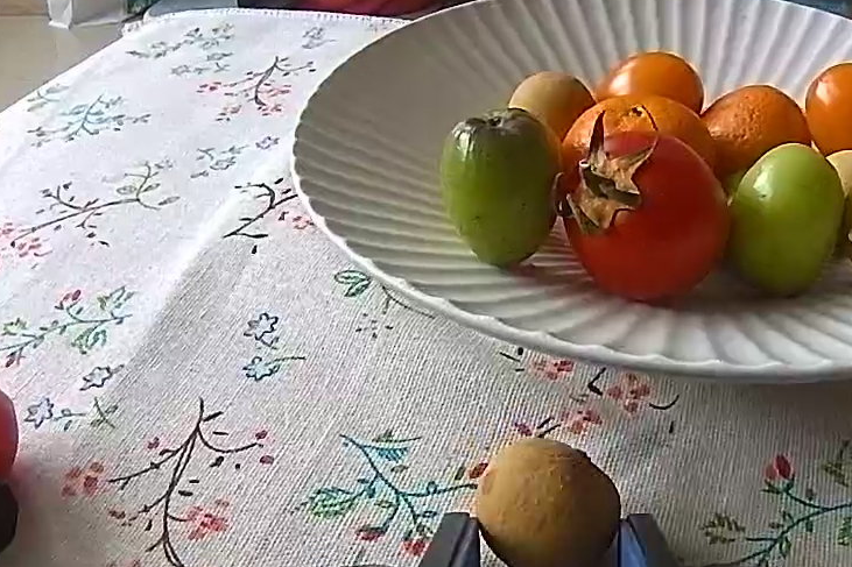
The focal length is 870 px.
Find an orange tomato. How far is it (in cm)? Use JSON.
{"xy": [654, 72], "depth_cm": 24.7}
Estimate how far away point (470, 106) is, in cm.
26.3
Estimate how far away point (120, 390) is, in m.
0.20
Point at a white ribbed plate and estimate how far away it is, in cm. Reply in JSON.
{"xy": [368, 135], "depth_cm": 23.1}
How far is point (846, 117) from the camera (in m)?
0.22
